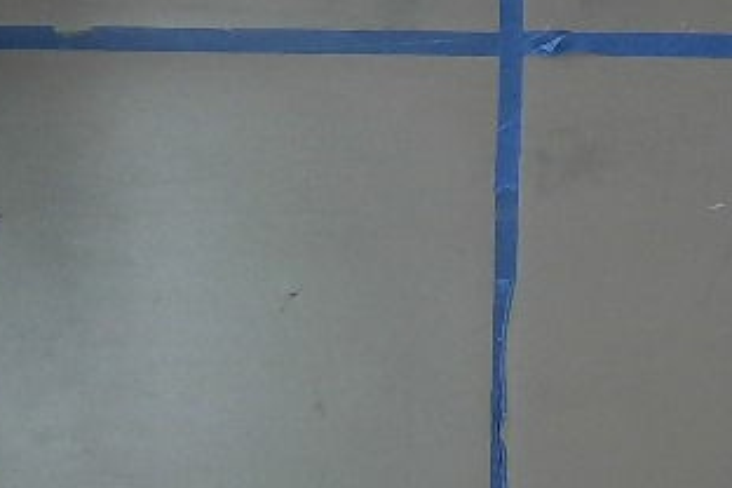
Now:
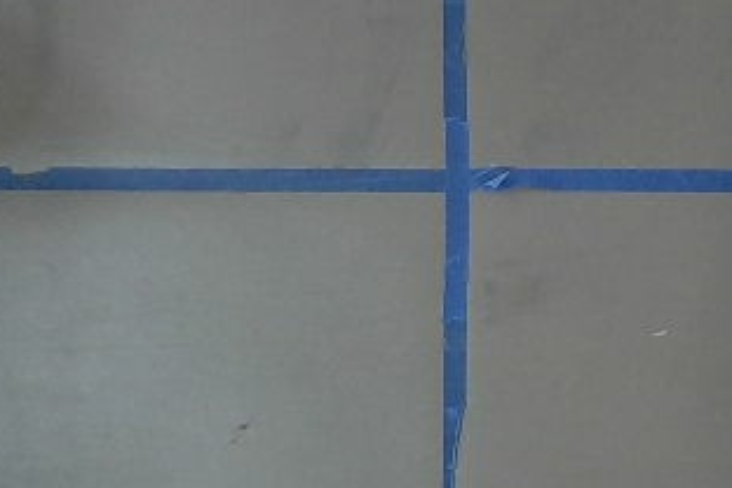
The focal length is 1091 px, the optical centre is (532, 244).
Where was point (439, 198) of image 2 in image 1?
[492, 62]
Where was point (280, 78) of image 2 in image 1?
out of view
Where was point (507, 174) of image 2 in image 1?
[563, 38]
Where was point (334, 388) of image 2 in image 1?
[384, 257]
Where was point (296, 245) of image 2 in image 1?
[345, 109]
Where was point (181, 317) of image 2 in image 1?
[229, 183]
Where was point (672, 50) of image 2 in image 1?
out of view
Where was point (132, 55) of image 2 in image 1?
out of view
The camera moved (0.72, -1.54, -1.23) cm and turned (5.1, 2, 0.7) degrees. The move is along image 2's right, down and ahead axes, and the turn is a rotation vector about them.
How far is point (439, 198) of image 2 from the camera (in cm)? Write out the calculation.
In image 1: (492, 62)
Lens distortion: small
Without the rotation = (492, 62) rotated by (-5.1, -2, -0.7) degrees = (453, 161)
Parallax in y = 161 − 198 = -37 px
Pixels from centre = 161 − 244 = -83 px
Depth = (focal length × move down − pixels from centre × move ahead) / parallax = (1091 × (-1.54) − (-83) × (-1.23)) / (-37) = (-1680.14 − 102.09) / (-37) = -1782.23 / (-37) = 48.2 cm
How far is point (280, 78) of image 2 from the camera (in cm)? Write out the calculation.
In image 1: out of view, so can't triangulate
Depth ≈ 47.2 cm
